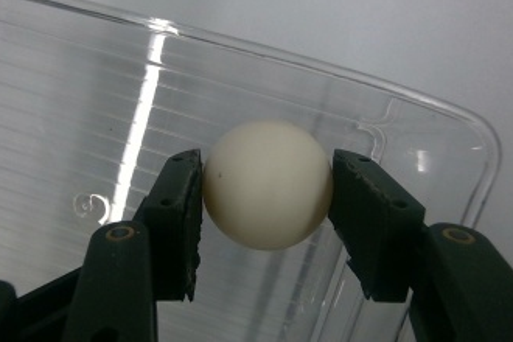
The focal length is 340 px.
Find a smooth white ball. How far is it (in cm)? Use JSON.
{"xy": [268, 184], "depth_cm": 8.8}
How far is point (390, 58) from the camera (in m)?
0.146
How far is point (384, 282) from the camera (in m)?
0.073
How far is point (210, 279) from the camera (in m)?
0.165
